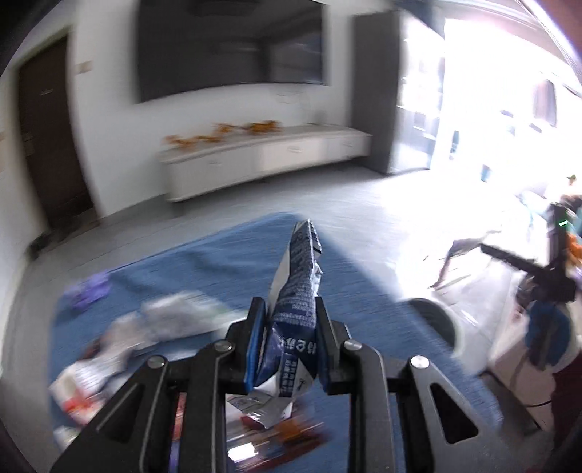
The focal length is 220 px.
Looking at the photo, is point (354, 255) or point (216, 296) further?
point (354, 255)

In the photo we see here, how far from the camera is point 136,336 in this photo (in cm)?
22.6

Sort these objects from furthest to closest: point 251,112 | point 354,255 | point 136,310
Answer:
point 251,112 → point 354,255 → point 136,310

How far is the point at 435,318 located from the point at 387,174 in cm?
182.8

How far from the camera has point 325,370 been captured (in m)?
0.07

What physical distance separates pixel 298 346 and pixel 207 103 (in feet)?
5.55

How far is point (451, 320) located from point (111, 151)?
1980 millimetres

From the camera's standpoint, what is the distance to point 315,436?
6.58 inches

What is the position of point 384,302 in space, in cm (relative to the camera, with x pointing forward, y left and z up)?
(30.9, -14.6, -8.6)

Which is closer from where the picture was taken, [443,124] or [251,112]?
[251,112]

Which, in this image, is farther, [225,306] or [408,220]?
[408,220]

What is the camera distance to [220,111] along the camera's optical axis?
136.9 centimetres

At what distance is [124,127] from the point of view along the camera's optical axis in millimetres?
1050

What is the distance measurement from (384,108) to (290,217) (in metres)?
1.85

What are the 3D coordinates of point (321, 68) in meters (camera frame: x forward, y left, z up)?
(1.491, -0.298, 1.543)

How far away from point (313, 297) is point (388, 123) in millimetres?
2125

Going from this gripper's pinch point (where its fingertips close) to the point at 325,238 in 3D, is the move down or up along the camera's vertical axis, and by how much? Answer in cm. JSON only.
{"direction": "up", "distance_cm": 4.7}

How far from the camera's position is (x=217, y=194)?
5.335 ft

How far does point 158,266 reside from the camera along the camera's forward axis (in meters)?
0.36

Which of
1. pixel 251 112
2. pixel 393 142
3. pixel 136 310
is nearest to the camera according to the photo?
pixel 136 310

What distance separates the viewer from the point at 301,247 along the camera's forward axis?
13.8 cm

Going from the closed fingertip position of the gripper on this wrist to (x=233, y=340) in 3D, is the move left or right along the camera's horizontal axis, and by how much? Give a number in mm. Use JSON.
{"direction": "left", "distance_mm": 21}

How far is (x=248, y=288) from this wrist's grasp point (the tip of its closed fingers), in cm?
21.2

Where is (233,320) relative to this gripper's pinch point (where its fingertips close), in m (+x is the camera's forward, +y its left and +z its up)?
(0.131, 0.067, -0.059)

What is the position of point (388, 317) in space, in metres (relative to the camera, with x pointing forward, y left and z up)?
(0.287, -0.145, -0.104)

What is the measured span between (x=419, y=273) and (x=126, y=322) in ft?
3.80

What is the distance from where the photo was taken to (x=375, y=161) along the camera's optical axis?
1.97 m
